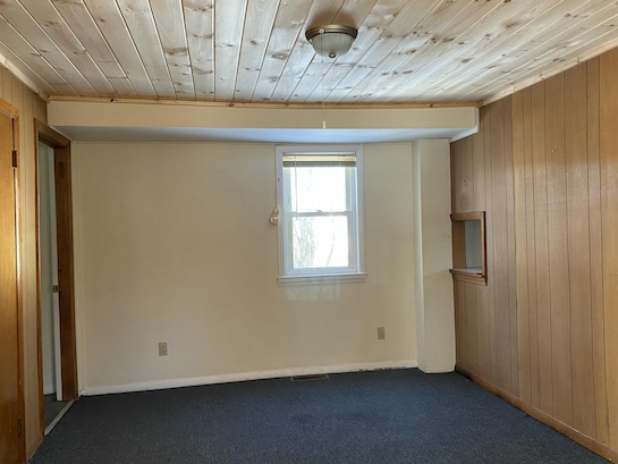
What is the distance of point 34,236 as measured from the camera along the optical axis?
2.84 metres

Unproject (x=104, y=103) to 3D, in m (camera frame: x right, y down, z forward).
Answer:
(-1.46, -0.92, 3.18)

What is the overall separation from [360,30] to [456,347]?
9.79 feet

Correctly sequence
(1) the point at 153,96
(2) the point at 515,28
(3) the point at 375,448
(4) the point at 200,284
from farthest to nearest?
(4) the point at 200,284, (1) the point at 153,96, (3) the point at 375,448, (2) the point at 515,28

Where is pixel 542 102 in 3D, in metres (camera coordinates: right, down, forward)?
(1.54, -0.85, 2.88)

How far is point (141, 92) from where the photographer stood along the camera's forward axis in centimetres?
308

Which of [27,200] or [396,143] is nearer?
[27,200]

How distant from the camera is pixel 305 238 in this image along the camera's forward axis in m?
4.12

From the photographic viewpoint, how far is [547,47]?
7.99ft

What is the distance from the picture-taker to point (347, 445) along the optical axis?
107 inches

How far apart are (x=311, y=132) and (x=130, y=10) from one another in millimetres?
1865

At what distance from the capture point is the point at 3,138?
7.91ft

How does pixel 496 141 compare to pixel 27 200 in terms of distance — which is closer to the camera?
pixel 27 200

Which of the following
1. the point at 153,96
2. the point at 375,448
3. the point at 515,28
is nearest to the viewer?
the point at 515,28

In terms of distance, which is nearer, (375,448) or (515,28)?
(515,28)

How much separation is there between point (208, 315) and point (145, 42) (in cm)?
237

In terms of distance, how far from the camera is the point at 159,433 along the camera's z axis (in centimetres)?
295

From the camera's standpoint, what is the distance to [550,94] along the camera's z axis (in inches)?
111

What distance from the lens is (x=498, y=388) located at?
3.42 m

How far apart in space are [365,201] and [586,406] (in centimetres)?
233

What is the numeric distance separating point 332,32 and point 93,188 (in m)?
2.61

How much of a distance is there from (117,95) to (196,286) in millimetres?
1664

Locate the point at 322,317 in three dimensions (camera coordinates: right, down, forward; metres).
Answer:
(0.13, 0.79, 4.08)
